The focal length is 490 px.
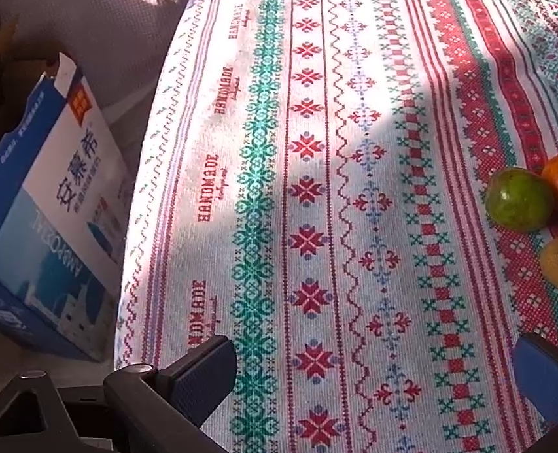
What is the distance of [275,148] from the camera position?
258 millimetres

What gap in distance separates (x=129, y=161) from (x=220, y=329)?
46.1 centimetres

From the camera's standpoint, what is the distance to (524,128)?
9.80 inches

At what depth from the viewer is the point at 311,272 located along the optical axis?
21.8 cm

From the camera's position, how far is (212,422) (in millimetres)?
182

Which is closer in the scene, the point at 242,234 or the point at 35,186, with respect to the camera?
the point at 242,234

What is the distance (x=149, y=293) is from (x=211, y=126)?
102 mm

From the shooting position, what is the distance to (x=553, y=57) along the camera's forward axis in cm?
27.6

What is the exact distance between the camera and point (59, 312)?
470 mm

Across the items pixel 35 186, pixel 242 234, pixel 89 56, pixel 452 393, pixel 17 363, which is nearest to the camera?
pixel 452 393

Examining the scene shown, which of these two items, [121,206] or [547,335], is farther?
[121,206]

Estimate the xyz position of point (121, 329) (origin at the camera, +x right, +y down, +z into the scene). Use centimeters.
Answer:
(-7.3, 4.6, 21.2)

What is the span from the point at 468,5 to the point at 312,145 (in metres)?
0.180

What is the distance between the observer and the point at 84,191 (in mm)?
508

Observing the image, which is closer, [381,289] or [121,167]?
[381,289]

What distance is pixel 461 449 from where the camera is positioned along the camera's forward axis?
0.541 ft

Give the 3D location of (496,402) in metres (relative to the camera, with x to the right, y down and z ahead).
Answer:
(0.085, 0.072, 0.174)

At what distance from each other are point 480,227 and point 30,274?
39.4 centimetres

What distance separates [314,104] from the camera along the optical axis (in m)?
0.275

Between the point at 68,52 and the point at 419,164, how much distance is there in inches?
17.05

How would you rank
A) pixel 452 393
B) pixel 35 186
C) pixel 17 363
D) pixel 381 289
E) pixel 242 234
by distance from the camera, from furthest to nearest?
pixel 17 363 → pixel 35 186 → pixel 242 234 → pixel 381 289 → pixel 452 393

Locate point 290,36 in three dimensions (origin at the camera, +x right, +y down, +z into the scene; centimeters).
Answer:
(0.4, -12.8, 31.4)

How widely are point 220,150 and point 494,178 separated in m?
0.141
